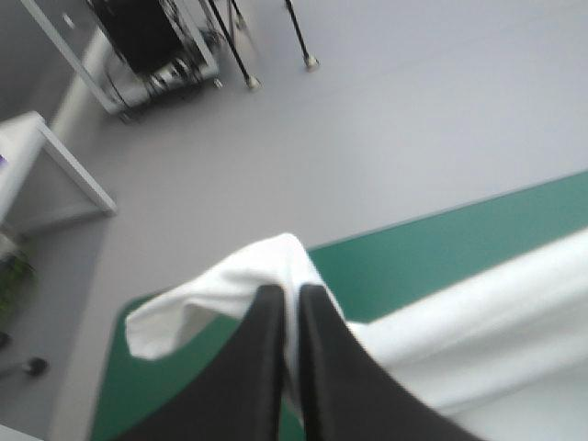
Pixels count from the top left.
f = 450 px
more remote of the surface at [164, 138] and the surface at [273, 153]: surface at [164, 138]
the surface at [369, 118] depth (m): 2.29
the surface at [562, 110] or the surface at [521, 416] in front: surface at [521, 416]
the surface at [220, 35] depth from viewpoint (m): 3.36
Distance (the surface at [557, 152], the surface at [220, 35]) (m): 2.44
